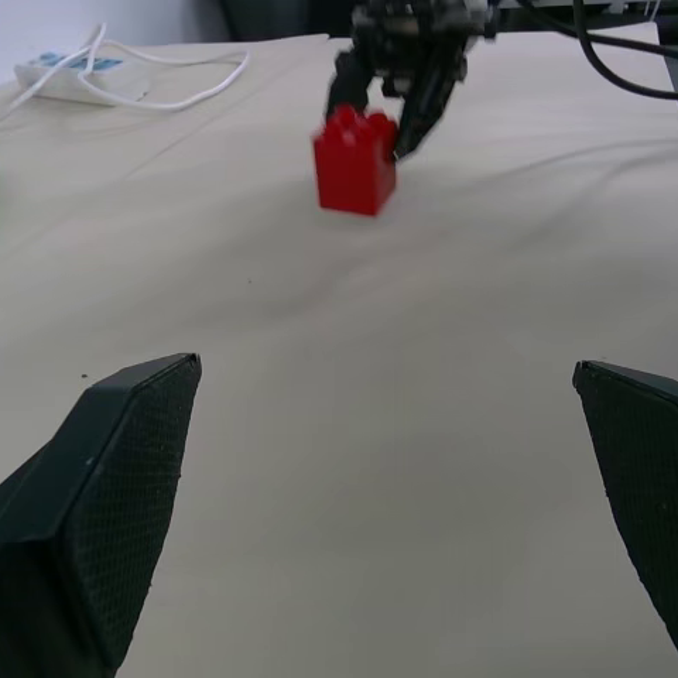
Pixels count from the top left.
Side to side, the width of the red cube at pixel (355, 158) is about 5.0 centimeters.
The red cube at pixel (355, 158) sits 33.2 centimeters from the camera.
